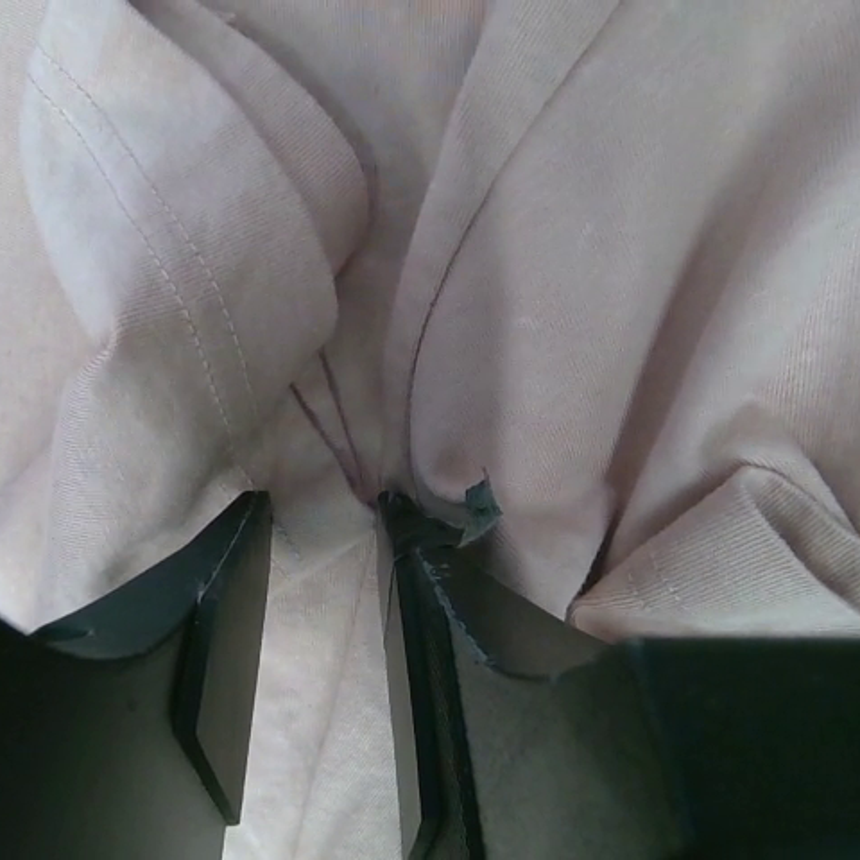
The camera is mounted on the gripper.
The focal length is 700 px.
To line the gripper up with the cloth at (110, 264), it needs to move 32 mm left.
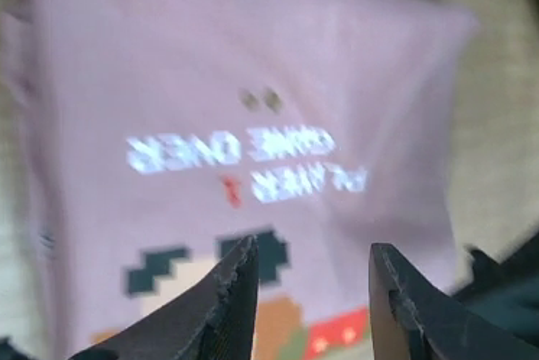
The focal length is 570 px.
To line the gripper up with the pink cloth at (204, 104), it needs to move 51 mm left.
